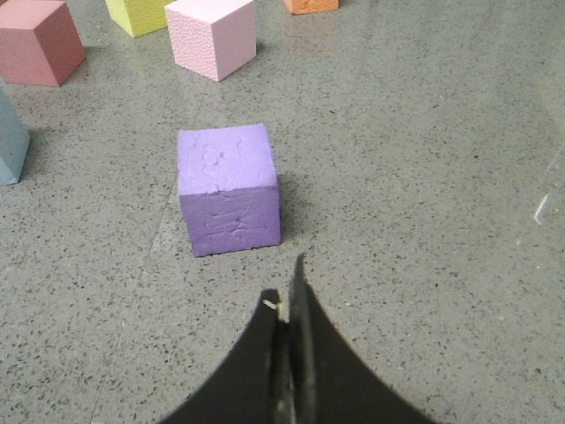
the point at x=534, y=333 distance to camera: 25.0 centimetres.
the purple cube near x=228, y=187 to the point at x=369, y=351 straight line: 12.2 centimetres.
